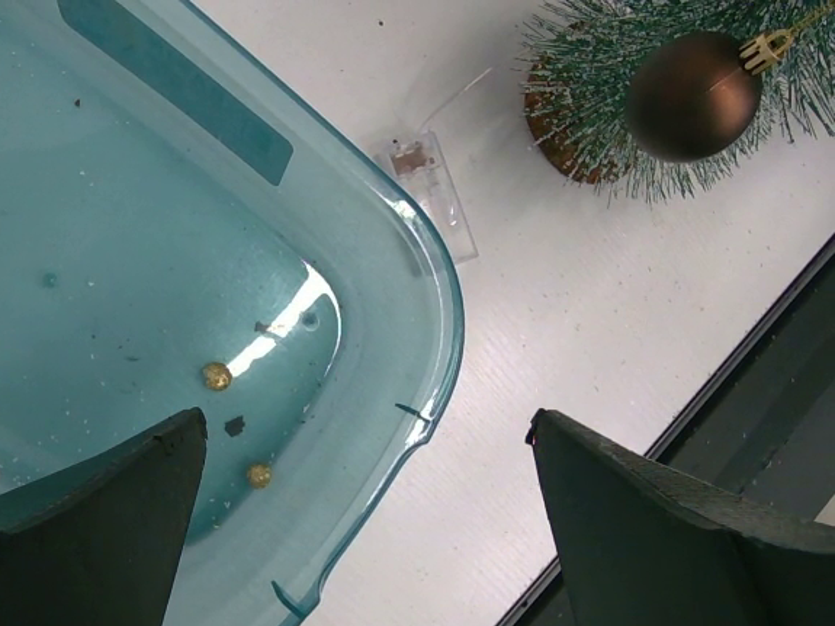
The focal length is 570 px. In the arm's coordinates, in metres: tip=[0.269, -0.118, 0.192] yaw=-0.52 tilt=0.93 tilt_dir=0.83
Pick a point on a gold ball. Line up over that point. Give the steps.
Gold ball: at (217, 374)
Spot straight below the gripper: (282, 393)
Error right in the image ~ -0.035 m
Error up in the image ~ 0.011 m
Image right, in the arm's axes = (cos(yaw), sin(yaw)) = (cos(-0.52), sin(-0.52)) = (0.868, -0.497)
Image up, in the arm's axes = (-sin(yaw), cos(yaw)) = (0.497, 0.868)
Move = error right * image right + error up * image up = -0.035 * (0.868, -0.497) + 0.011 * (0.497, 0.868) = (-0.025, 0.027) m
Goal = tip + move = (0.269, -0.118) + (-0.025, 0.027) = (0.244, -0.091) m
Distance to move = sqrt((-0.025)**2 + 0.027**2) = 0.037 m
Lined up before the move (within 0.02 m)? 0.037 >= 0.02, so no
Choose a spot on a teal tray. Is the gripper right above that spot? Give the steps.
Teal tray: at (135, 214)
Spot straight below the gripper: (282, 393)
Error right in the image ~ -0.077 m
Error up in the image ~ 0.094 m
Image right, in the arm's axes = (cos(yaw), sin(yaw)) = (cos(-0.52), sin(-0.52)) = (0.868, -0.497)
Image up, in the arm's axes = (-sin(yaw), cos(yaw)) = (0.497, 0.868)
Move = error right * image right + error up * image up = -0.077 * (0.868, -0.497) + 0.094 * (0.497, 0.868) = (-0.020, 0.120) m
Goal = tip + move = (0.269, -0.118) + (-0.020, 0.120) = (0.249, 0.002) m
Distance to move = sqrt((-0.020)**2 + 0.120**2) = 0.122 m
Lined up (within 0.02 m)? 0.122 >= 0.02, so no
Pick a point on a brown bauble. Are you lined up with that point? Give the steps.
Brown bauble: at (694, 100)
Spot straight below the gripper: (282, 393)
Error right in the image ~ 0.130 m
Error up in the image ~ 0.111 m
Image right, in the arm's axes = (cos(yaw), sin(yaw)) = (cos(-0.52), sin(-0.52)) = (0.868, -0.497)
Image up, in the arm's axes = (-sin(yaw), cos(yaw)) = (0.497, 0.868)
Move = error right * image right + error up * image up = 0.130 * (0.868, -0.497) + 0.111 * (0.497, 0.868) = (0.168, 0.032) m
Goal = tip + move = (0.269, -0.118) + (0.168, 0.032) = (0.437, -0.086) m
Distance to move = sqrt(0.168**2 + 0.032**2) = 0.171 m
Lined up (within 0.02 m)? 0.171 >= 0.02, so no
